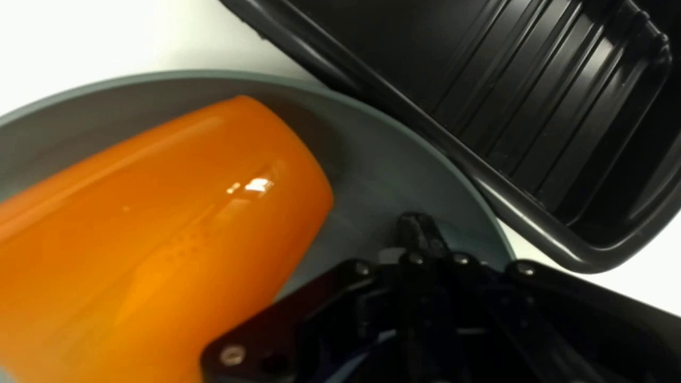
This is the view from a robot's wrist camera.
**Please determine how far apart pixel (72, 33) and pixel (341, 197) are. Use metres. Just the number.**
0.122

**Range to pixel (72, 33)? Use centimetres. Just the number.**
14.8

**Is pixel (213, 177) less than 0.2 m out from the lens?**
yes

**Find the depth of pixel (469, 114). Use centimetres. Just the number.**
18.8

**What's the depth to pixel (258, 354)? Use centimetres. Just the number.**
8.7

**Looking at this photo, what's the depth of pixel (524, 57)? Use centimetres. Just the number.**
19.2

